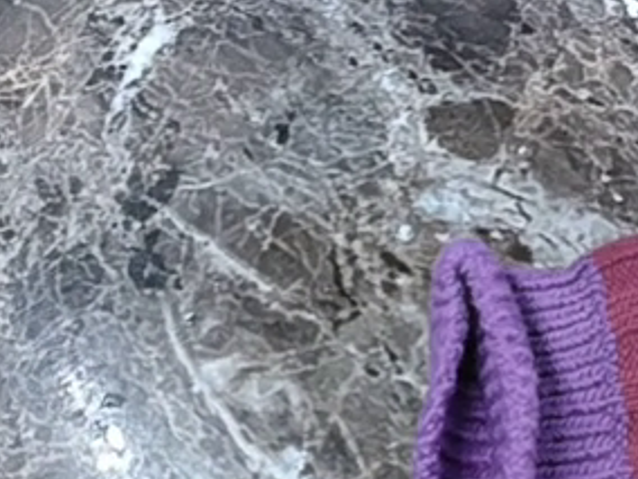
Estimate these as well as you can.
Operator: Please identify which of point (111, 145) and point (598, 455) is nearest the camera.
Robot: point (598, 455)
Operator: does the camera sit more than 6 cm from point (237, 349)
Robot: yes
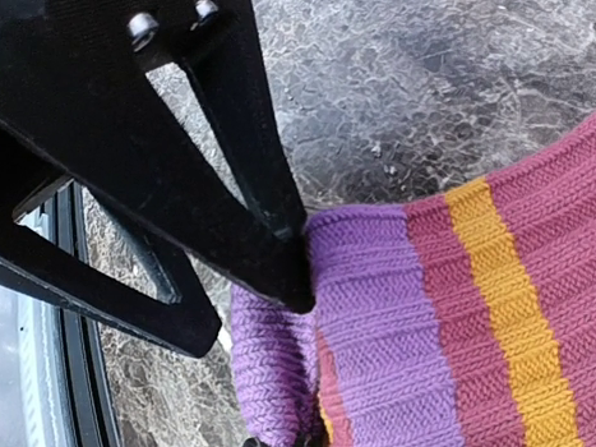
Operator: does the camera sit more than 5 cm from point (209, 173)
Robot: yes
